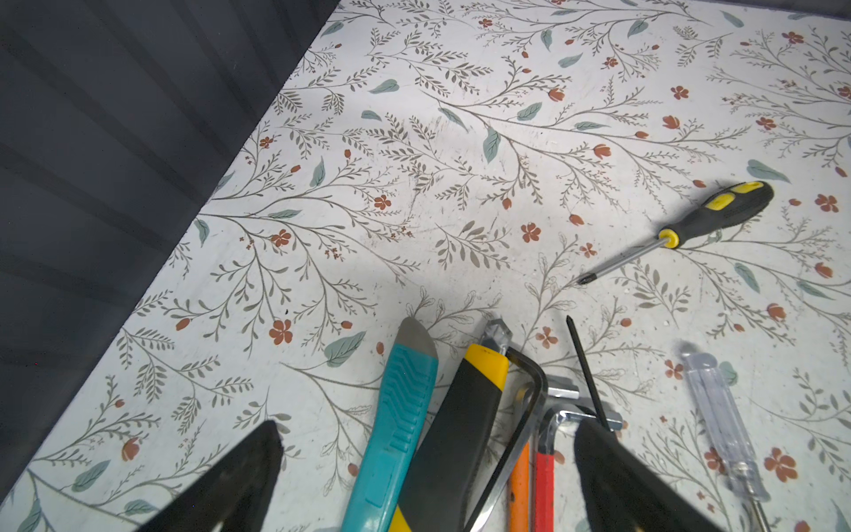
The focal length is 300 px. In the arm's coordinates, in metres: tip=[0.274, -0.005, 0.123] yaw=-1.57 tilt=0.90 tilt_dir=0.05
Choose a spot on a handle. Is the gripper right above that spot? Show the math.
Handle: pixel (444, 464)
Going straight down, the gripper lands at: (434, 427)
Error right in the image ≈ 0.006 m
Error up in the image ≈ -0.018 m
Image right, in the arm's axes = (cos(yaw), sin(yaw)) = (cos(-1.57), sin(-1.57)) = (0.001, -1.000)
Image up, in the arm's axes = (-sin(yaw), cos(yaw)) = (1.000, 0.001)
Move = error right · image right + error up · image up = 0.006 · (0.001, -1.000) + (-0.018) · (1.000, 0.001) = (-0.018, -0.006) m
Target = tip + move = (0.274, -0.005) + (-0.018, -0.006) = (0.256, -0.011) m
Distance to move = √((-0.018)² + (-0.006)²) = 0.019 m
Lined up (within 0.02 m)? 0.019 < 0.02, so yes
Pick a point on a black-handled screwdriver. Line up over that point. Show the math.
Black-handled screwdriver: pixel (740, 202)
Going straight down, the gripper lands at: (434, 427)
Error right in the image ≈ 0.229 m
Error up in the image ≈ 0.136 m
Image right, in the arm's axes = (cos(yaw), sin(yaw)) = (cos(-1.57), sin(-1.57)) = (0.001, -1.000)
Image up, in the arm's axes = (-sin(yaw), cos(yaw)) = (1.000, 0.001)
Move = error right · image right + error up · image up = 0.229 · (0.001, -1.000) + 0.136 · (1.000, 0.001) = (0.136, -0.229) m
Target = tip + move = (0.274, -0.005) + (0.136, -0.229) = (0.410, -0.234) m
Distance to move = √(0.136² + (-0.229)²) = 0.266 m
Lined up to begin with (within 0.02 m)? 0.266 ≥ 0.02, so no
